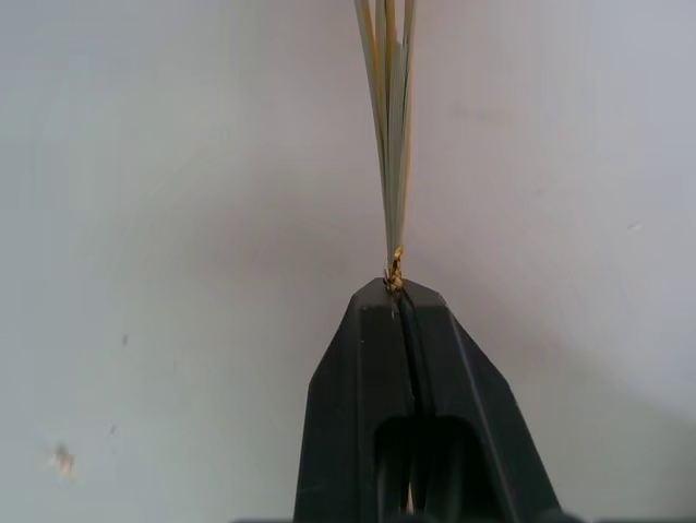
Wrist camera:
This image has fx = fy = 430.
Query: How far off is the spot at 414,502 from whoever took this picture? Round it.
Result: Approx. 0.07 m
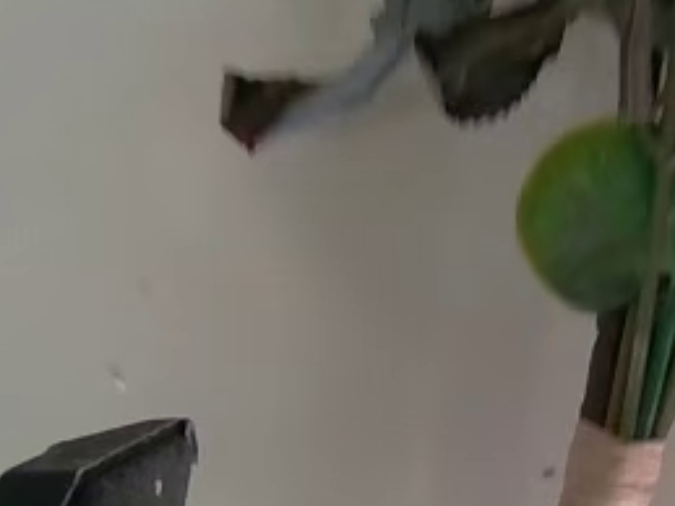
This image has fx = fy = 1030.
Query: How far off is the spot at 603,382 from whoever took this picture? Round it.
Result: Approx. 0.13 m
